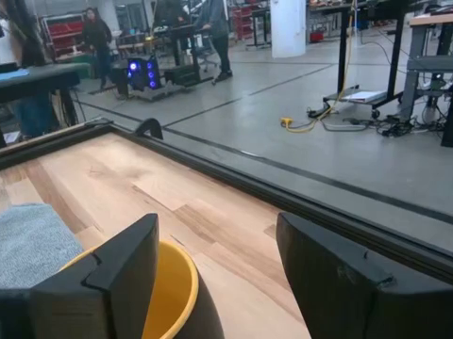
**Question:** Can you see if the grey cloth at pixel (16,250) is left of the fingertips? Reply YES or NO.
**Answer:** YES

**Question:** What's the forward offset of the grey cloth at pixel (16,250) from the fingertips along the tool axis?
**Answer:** 0.199 m in the pointing direction.

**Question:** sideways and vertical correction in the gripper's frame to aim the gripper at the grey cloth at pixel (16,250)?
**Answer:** It's 0.208 m to the left and 0.152 m down in the gripper's frame.

